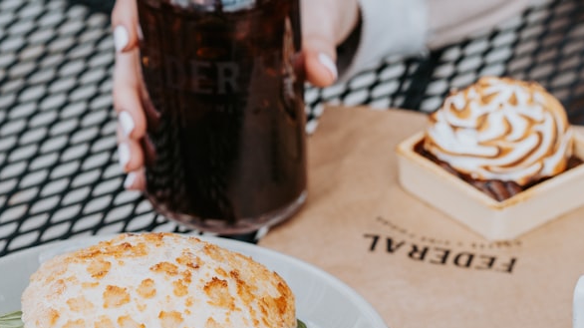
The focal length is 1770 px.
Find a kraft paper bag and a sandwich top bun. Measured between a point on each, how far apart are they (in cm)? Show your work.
Kraft paper bag: pixel (451, 259), depth ≈ 82.3 cm
Sandwich top bun: pixel (161, 305), depth ≈ 64.0 cm
Offset in the image plane ≈ 11.0 cm
Depth offset = 82.3 − 64.0 = 18.3 cm
Distance = √(offset in the image plane² + depth offset²) = √(11.0² + 18.3²) = 21.4 cm
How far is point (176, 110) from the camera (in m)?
0.782
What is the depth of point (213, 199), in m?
0.807
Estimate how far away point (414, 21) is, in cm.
97.7
